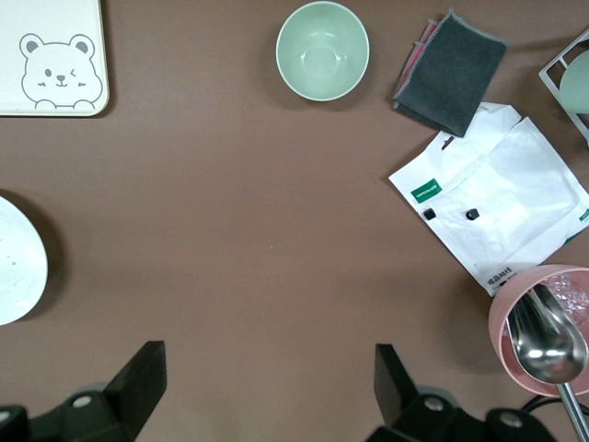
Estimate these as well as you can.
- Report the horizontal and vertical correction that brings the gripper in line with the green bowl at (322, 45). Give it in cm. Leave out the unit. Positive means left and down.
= (-5.0, -26.4)
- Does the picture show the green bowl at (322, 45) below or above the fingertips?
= Above.
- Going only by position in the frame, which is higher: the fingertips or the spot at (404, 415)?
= The fingertips.
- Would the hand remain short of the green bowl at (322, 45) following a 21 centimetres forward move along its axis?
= Yes.
